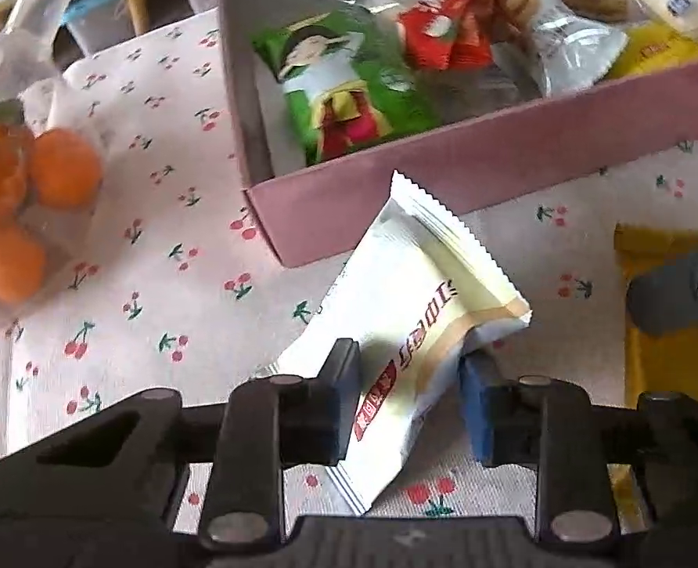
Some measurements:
what is distance between the point at <651, 446> and the point at <527, 333>
In centimeters, please. Return JSON.
Answer:
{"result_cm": 10.8}
Quick one: the point at <480, 378> nearer the lens than the point at <609, 245>? Return JSON.
Answer:
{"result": true}
Has the point at <651, 446> got more than 10 centimetres of space between it and the camera? Return JSON.
Answer:
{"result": false}
The point at <527, 333> — depth in centimeters? Return JSON.
Answer:
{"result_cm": 18.6}
What is the depth value of the point at <215, 198> in centimeters? Return JSON.
Answer:
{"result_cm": 24.8}
